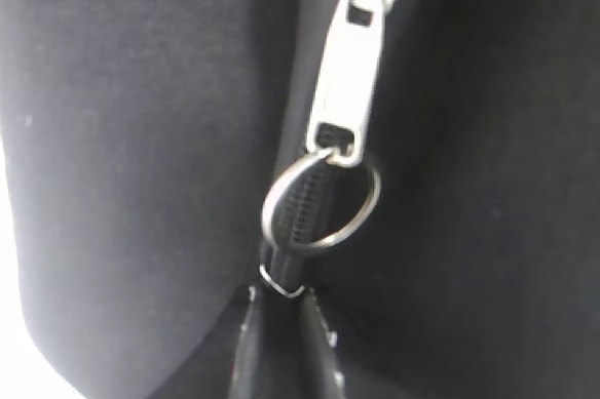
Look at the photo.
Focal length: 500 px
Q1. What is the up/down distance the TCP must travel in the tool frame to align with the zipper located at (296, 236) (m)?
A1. Up: 0.027 meters

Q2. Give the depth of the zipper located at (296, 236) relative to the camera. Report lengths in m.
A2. About 0.108 meters

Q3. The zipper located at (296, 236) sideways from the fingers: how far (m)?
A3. Right: 0.003 meters

